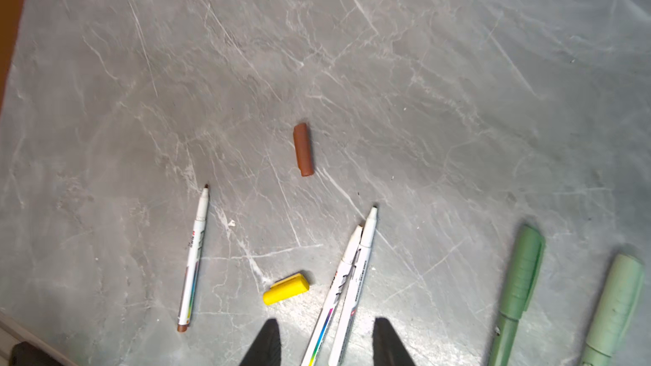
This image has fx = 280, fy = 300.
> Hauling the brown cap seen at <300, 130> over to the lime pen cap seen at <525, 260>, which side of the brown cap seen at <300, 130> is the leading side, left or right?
right
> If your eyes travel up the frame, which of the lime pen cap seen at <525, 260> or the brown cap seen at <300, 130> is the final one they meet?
the brown cap
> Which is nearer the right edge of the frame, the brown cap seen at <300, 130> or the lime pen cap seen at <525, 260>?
the lime pen cap
